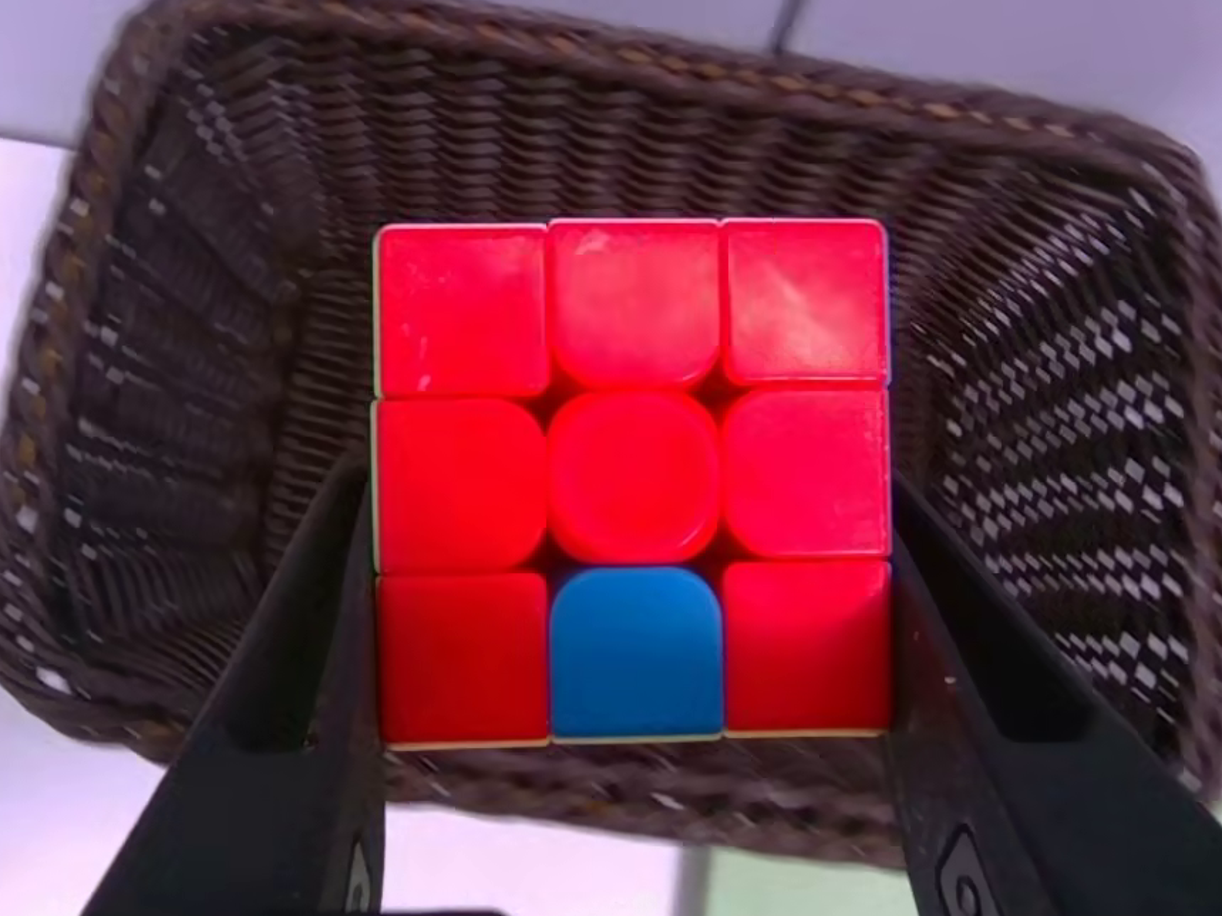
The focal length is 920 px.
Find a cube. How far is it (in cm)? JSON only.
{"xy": [633, 310], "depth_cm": 10.6}
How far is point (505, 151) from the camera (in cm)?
27.6
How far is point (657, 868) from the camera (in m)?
0.298
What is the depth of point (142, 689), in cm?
20.5
